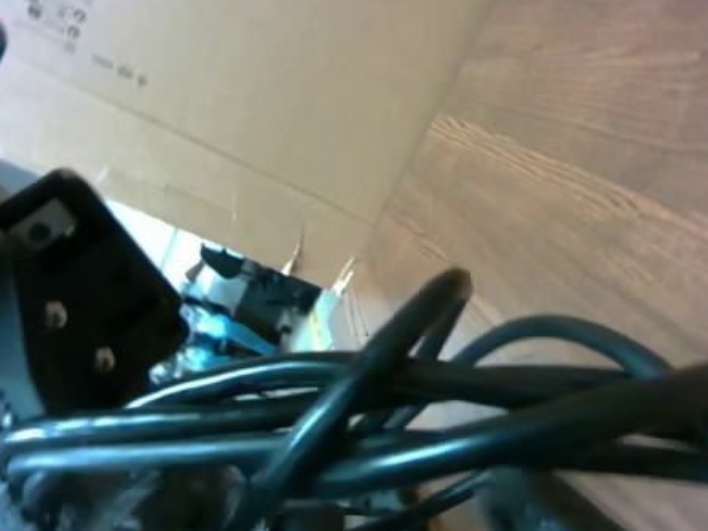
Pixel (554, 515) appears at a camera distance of 6.2 cm.
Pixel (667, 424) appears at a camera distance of 8.2 cm.
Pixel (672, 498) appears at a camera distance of 31.5 cm.
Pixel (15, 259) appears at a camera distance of 13.6 cm.
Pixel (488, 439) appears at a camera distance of 8.1 cm.
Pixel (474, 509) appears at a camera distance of 46.7 cm.
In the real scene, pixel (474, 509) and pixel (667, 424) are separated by 43.5 cm, point to point.
